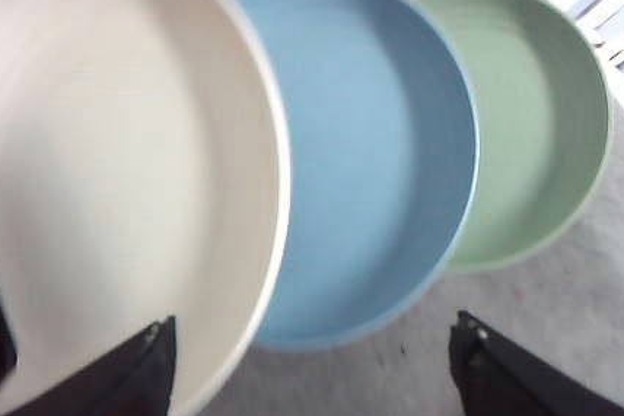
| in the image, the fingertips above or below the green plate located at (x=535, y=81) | below |
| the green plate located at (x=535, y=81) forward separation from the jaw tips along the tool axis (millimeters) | 349 |
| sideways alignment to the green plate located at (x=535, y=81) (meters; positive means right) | 0.15 |
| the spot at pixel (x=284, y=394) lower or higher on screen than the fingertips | lower |
